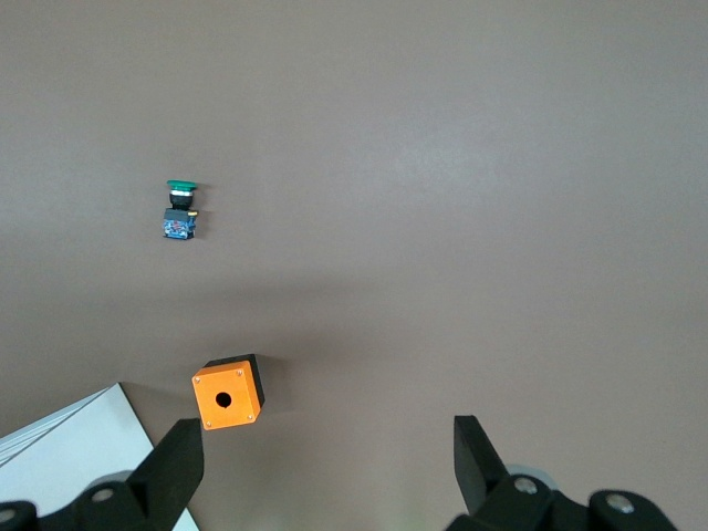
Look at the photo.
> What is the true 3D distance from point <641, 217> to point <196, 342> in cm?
66.0 centimeters
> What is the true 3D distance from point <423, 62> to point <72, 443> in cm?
65.4 centimeters
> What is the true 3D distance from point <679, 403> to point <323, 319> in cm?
54.2 centimeters
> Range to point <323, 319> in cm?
62.2 centimeters
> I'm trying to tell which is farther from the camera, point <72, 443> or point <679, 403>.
point <679, 403>
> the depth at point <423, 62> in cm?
57.1 centimeters
